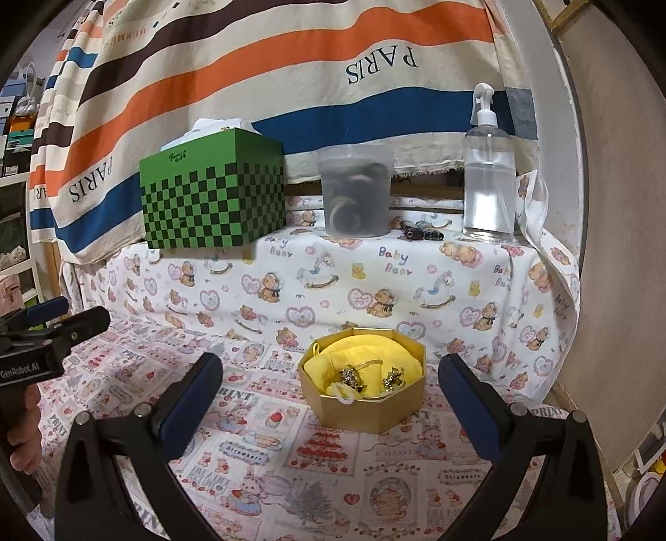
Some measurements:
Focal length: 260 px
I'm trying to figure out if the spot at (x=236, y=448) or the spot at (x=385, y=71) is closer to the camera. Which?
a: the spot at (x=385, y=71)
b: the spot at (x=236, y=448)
b: the spot at (x=236, y=448)
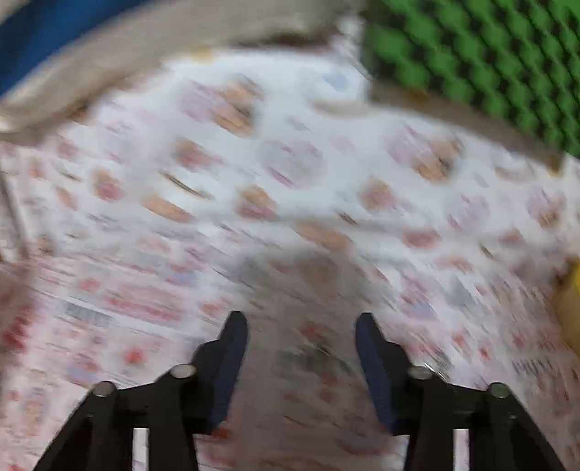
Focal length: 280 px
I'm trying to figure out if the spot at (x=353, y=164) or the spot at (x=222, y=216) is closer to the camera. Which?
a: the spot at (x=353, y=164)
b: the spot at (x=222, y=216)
a: the spot at (x=353, y=164)
